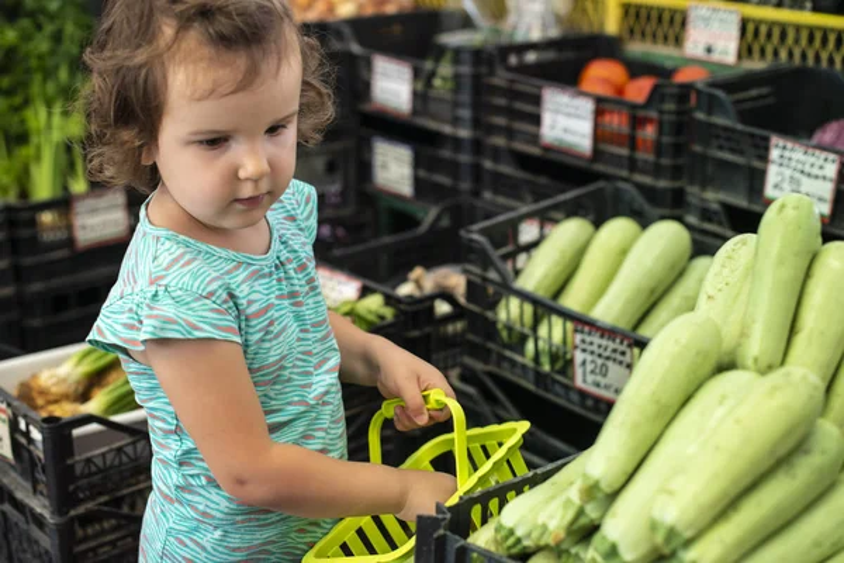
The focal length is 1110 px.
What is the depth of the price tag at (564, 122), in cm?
272.1
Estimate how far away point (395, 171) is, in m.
3.480
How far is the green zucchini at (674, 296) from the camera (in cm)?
224.4
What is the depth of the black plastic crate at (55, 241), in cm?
309.8
